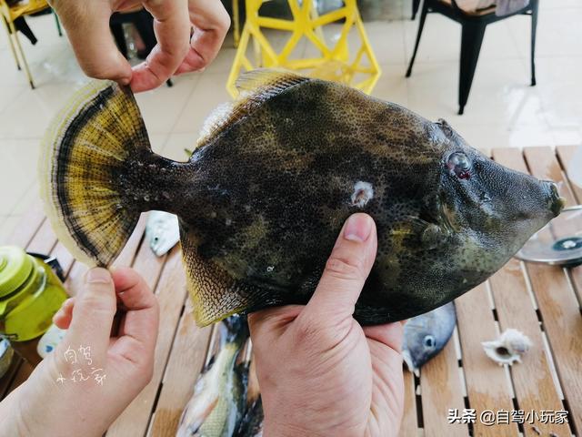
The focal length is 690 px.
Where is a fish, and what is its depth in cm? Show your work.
Location: (291, 197)
Edges: (40, 171), (556, 215)
Apparent span = sqrt((556 - 40)^2 + (215 - 171)^2) = 518 px
True span ≈ 31.0 cm
Distance = focal length * true span / apparent span = 690 * 31.0 / 518 = 41.3 cm
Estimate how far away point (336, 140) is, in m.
0.409
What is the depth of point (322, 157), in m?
0.410
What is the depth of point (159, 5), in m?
0.429
